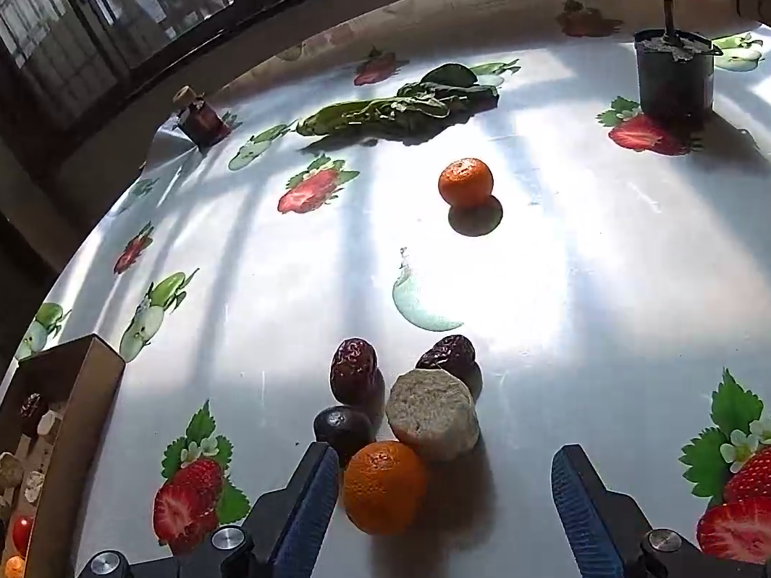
<question>I'm curious how wide the beige round chunk at x=431, y=415 is. (in mm) Reply in plain English.</question>
<answer>It measures about 30 millimetres.</answer>
<question>How far into the scene is the beige round chunk at x=431, y=415, counting from the camera in mm? Reply in plain English.</question>
<answer>Around 152 millimetres.</answer>
